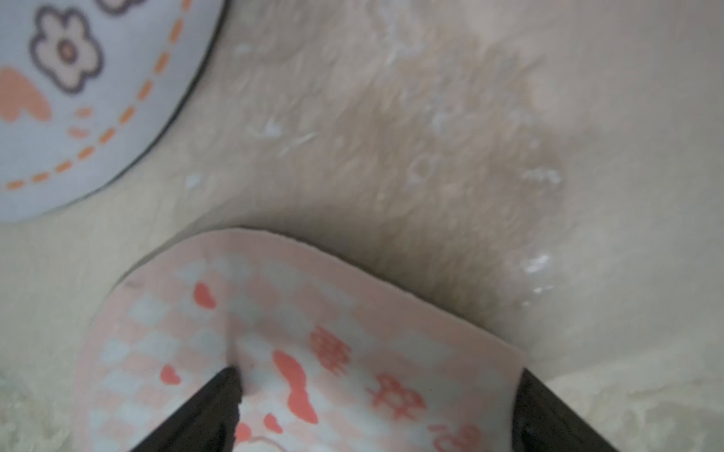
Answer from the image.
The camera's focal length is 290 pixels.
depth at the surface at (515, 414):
0.09 m
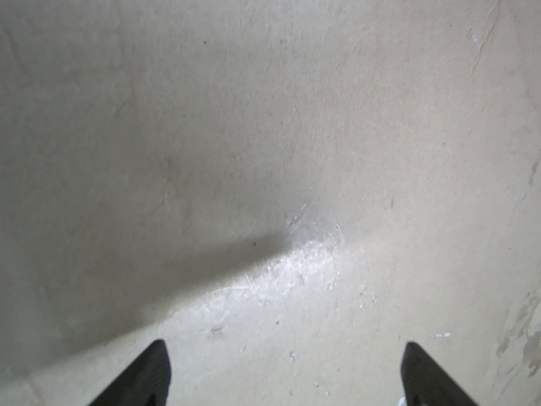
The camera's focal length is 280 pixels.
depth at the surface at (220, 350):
0.12 m
